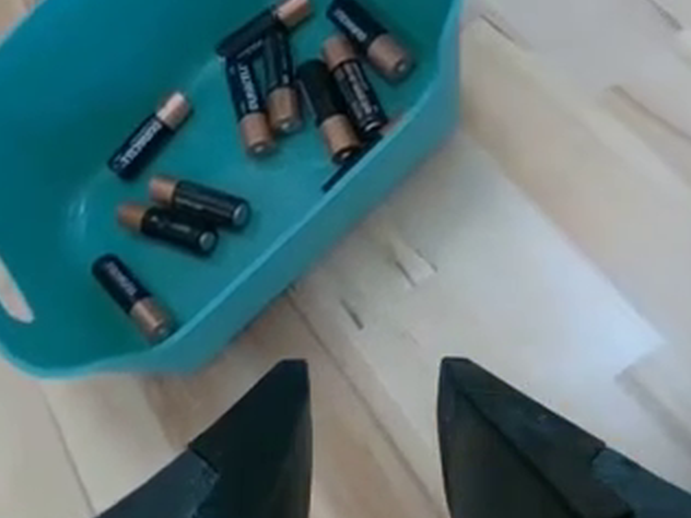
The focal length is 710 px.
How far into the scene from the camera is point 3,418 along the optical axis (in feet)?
1.051

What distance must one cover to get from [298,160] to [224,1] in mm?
85

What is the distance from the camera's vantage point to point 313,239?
261 mm

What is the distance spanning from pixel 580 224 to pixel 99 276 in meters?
0.202

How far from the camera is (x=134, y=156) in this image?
32.7cm

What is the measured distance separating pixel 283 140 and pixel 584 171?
0.414ft

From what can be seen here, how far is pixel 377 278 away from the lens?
0.285 m

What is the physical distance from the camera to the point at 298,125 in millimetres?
308

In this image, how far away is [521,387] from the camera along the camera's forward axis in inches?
9.99

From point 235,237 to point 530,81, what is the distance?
137 mm

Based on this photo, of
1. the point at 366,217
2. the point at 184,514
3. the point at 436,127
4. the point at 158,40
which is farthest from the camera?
the point at 158,40

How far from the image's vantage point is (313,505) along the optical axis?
26.3cm

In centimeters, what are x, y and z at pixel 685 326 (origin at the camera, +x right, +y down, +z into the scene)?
(11.4, 2.3, 24.4)

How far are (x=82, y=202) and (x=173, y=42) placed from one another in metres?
0.087

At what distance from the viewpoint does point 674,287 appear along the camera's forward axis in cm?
24.9

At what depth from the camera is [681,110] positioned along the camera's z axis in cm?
26.9

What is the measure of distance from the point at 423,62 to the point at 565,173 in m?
0.077

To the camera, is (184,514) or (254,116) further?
(254,116)

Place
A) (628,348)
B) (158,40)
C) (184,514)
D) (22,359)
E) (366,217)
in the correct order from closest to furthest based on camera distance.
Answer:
(184,514) < (22,359) < (628,348) < (366,217) < (158,40)

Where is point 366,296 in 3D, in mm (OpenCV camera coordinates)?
(8, 15, 283)

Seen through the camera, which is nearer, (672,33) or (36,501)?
(672,33)

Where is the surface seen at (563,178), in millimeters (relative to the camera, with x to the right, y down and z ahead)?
(82, -30, 274)

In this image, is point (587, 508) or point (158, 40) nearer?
point (587, 508)
